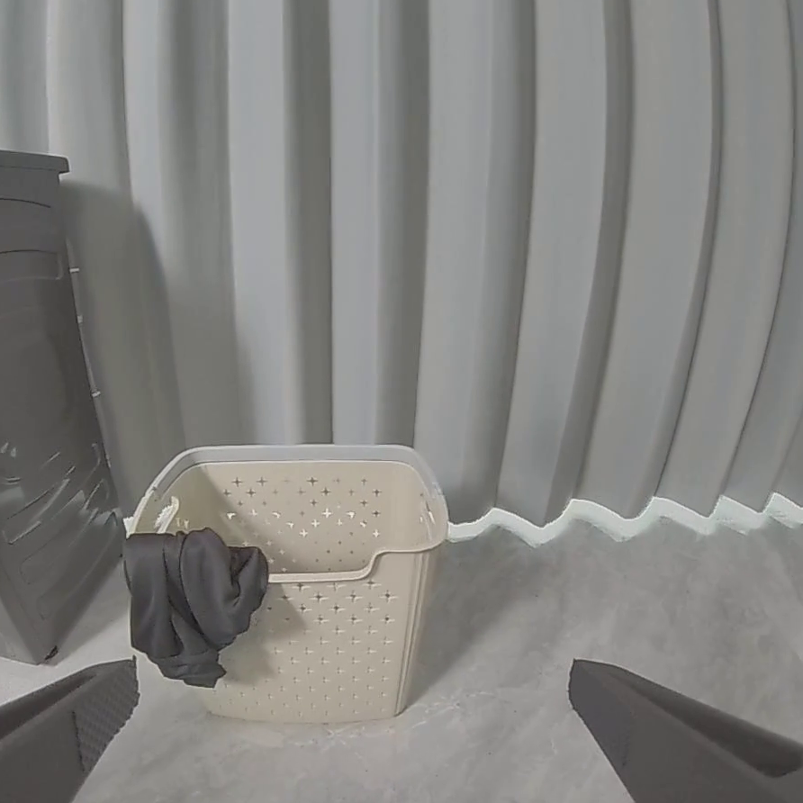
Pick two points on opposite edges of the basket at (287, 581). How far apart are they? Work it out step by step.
Real size: about 42.4 cm
Edge pixels: (287, 446), (287, 721)
Apparent size = 721 - 446 = 275 px
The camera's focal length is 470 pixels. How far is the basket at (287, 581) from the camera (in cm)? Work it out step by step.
Distance from the camera = focal length * real size / apparent size = 470 * 42.4 / 275 = 72.5 cm
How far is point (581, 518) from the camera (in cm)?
113.2
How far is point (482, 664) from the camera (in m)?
0.75
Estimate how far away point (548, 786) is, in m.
0.53
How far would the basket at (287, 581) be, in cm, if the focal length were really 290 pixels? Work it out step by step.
Distance from the camera = focal length * real size / apparent size = 290 * 42.4 / 275 = 44.7 cm
